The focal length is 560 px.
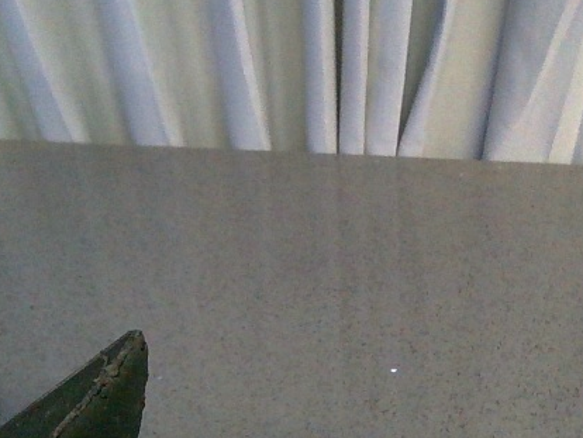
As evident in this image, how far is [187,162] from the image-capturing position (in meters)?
0.688

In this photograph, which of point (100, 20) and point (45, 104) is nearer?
point (100, 20)

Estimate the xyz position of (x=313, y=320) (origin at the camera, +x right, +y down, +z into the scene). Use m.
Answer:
(0.017, 0.078, 0.432)

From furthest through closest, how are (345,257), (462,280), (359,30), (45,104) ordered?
(45,104) > (359,30) > (345,257) > (462,280)

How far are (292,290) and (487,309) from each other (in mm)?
157

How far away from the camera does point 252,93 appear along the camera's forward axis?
0.664 m

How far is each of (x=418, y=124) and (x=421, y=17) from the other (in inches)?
4.63

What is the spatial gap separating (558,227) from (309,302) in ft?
0.825

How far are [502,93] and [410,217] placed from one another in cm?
17.6

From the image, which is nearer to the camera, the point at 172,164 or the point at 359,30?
the point at 359,30

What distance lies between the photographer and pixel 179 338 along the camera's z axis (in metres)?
0.427

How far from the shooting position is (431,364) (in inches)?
15.12

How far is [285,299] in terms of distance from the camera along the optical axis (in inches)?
17.99

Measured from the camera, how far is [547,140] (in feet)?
1.950

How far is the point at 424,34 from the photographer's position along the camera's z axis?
1.880 ft

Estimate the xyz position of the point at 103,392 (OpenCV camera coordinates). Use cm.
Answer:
(-2.7, 2.5, 8.4)

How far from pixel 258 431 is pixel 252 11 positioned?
45.1cm

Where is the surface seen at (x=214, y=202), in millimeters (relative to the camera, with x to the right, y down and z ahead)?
(-80, -18, 600)

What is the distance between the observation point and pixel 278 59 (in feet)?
2.158

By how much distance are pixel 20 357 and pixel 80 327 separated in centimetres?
4.6

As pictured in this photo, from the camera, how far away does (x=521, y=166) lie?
61.3 cm

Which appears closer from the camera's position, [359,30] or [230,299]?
[230,299]

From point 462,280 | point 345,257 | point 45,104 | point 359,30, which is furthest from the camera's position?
point 45,104
